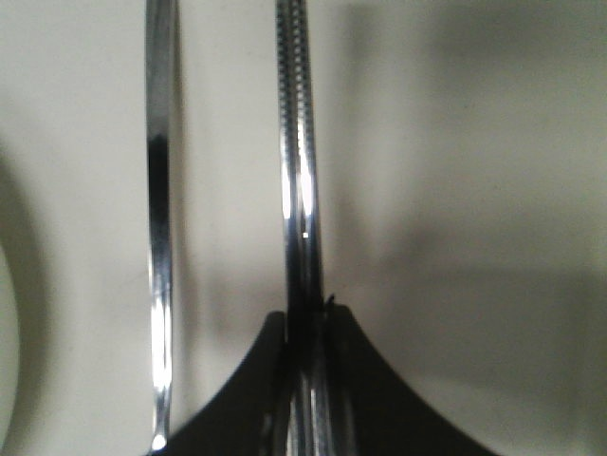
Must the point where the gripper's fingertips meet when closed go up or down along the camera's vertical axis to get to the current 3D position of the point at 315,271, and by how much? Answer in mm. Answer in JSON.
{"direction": "up", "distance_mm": 18}

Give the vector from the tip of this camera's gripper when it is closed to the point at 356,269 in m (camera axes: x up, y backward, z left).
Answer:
(0.016, -0.024, -0.014)

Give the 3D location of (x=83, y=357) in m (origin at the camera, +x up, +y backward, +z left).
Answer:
(-0.047, -0.157, 0.072)

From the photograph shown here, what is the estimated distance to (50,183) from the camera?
0.508 ft

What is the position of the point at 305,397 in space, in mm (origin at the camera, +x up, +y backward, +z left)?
(-34, -89, -1)

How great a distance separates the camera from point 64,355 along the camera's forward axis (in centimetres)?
15.8

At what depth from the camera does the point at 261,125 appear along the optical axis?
5.61 inches

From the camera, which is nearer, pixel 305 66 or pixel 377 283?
pixel 305 66

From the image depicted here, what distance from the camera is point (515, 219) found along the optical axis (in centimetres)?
13.2

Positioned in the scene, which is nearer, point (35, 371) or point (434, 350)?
point (434, 350)

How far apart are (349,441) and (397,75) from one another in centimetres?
10.3

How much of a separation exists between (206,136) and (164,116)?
0.048 feet

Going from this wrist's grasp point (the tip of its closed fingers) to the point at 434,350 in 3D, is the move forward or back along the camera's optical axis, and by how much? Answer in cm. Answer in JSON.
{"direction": "forward", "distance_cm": 2.2}

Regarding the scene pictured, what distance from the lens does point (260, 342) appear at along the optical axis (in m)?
0.096

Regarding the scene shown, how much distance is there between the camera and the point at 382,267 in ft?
0.456

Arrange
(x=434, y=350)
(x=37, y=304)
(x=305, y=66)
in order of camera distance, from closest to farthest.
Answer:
(x=305, y=66)
(x=434, y=350)
(x=37, y=304)

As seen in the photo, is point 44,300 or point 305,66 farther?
point 44,300

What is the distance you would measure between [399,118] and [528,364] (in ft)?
0.259

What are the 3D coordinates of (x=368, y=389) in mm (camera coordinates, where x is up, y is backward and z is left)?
(-28, -77, -11)

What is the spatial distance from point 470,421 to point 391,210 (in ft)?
0.215

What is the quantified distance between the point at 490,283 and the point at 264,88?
88 mm

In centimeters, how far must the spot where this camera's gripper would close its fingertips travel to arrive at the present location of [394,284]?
3.5

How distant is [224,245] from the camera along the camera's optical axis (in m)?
0.147

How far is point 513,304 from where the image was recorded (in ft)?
0.439

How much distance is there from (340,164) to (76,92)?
3.47 inches

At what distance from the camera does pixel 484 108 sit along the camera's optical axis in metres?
0.132

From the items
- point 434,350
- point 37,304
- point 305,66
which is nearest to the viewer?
point 305,66
